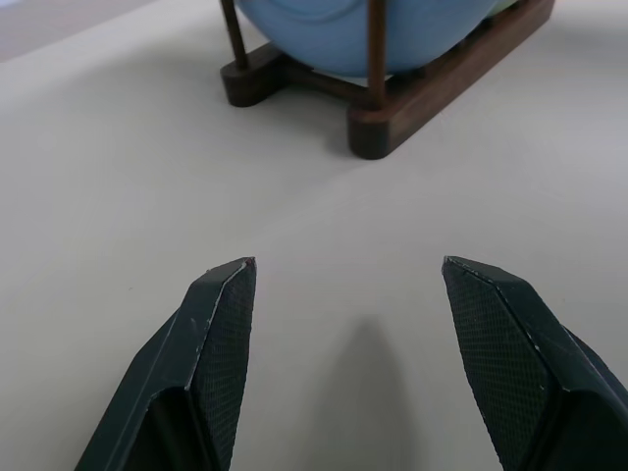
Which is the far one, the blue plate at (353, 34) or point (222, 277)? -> the blue plate at (353, 34)
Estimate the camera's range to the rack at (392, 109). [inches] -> about 6.8 inches
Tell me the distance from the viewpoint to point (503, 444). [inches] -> about 2.8 inches
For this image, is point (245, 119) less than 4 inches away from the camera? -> no
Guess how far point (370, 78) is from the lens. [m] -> about 0.163 meters
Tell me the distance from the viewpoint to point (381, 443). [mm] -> about 98 millimeters
